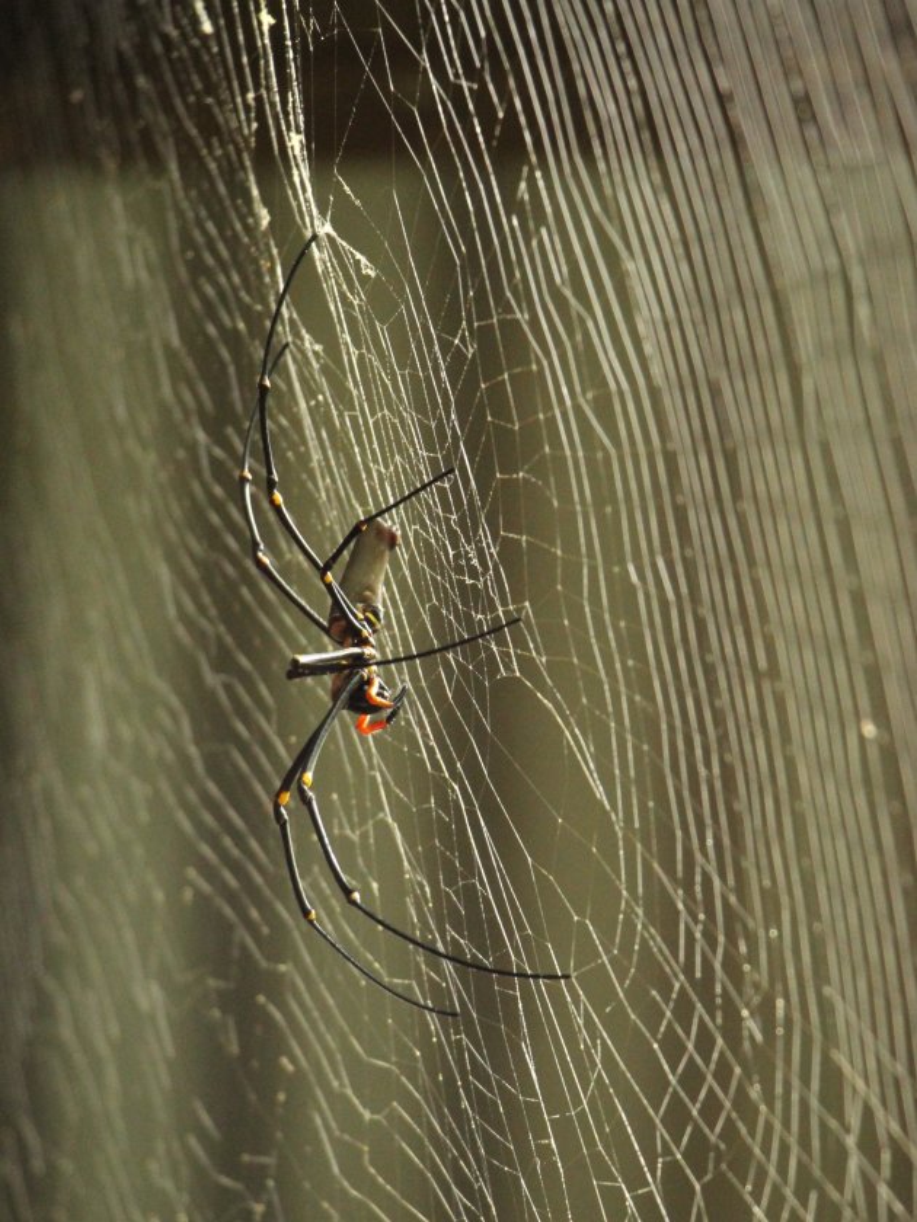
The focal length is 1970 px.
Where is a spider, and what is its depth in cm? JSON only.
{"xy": [344, 664], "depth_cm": 37.0}
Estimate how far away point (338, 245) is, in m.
0.375
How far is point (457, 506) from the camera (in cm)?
35.4
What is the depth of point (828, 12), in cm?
28.8
